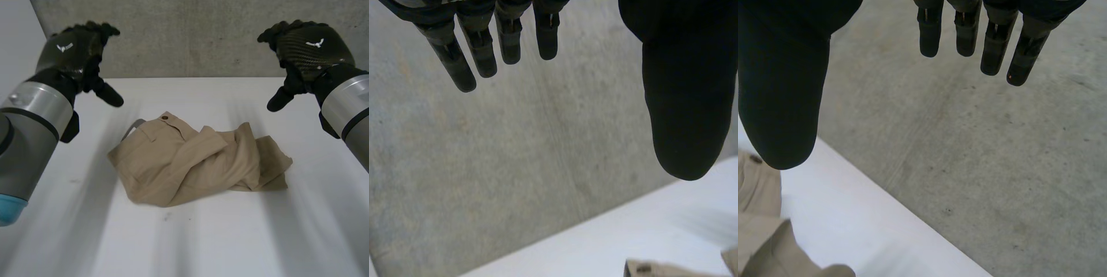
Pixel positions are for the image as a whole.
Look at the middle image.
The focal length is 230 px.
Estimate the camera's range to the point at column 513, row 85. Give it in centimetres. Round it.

68 centimetres

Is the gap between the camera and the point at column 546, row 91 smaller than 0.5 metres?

No

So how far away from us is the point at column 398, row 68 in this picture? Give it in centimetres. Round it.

61 centimetres

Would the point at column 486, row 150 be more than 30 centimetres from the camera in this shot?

Yes

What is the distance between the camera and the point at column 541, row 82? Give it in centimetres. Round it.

70 centimetres

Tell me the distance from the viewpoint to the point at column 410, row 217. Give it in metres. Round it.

0.61 metres

